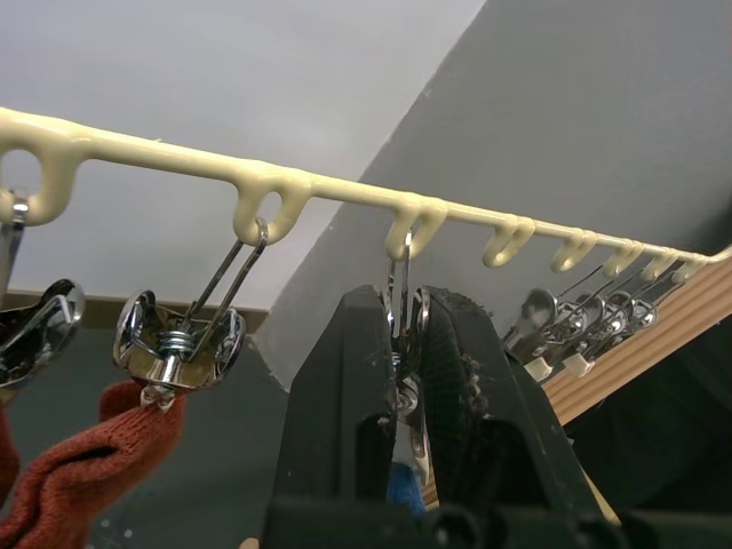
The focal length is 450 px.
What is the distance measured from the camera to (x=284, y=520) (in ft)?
0.155

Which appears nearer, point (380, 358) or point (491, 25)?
point (380, 358)

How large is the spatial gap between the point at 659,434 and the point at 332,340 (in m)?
0.905

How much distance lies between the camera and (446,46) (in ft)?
2.924

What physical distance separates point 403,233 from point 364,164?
97.2 cm

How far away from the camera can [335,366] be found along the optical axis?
70mm

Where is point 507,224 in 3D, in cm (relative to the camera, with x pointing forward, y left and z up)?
(12.9, -4.2, 1.4)

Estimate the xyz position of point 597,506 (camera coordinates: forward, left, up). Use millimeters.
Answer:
(62, -33, -33)

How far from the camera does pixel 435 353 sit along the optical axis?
8.2 cm

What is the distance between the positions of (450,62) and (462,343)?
3.075 ft

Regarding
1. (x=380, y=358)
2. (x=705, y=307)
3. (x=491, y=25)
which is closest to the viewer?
(x=380, y=358)

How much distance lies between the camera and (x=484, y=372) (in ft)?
0.229

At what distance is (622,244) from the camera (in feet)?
0.511

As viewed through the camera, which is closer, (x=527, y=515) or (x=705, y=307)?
(x=527, y=515)

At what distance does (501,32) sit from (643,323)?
0.797 meters

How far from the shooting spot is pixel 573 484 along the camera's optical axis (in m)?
0.061

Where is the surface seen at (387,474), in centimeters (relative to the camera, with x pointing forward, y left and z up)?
(6.4, -0.4, -2.9)

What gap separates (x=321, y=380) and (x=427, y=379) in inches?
0.95

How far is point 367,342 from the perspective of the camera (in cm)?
7.4

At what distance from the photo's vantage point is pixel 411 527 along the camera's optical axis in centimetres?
4.8

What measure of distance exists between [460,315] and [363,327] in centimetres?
1.9

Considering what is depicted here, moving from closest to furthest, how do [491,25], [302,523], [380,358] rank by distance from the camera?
[302,523], [380,358], [491,25]
